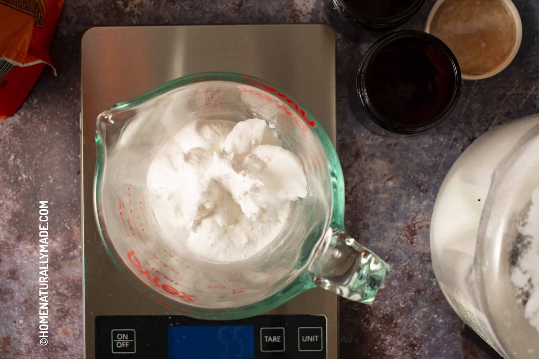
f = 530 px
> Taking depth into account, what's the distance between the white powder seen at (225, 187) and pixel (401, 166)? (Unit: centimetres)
Approximately 15.2 cm
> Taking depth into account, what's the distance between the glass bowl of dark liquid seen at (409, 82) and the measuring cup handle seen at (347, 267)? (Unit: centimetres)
Approximately 14.7 cm
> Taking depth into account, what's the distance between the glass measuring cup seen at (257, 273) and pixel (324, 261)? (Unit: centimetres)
Approximately 4.3 cm
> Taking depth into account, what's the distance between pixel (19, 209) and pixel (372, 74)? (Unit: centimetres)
Approximately 26.8 cm
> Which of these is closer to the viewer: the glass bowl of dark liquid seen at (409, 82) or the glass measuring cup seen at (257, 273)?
The glass measuring cup
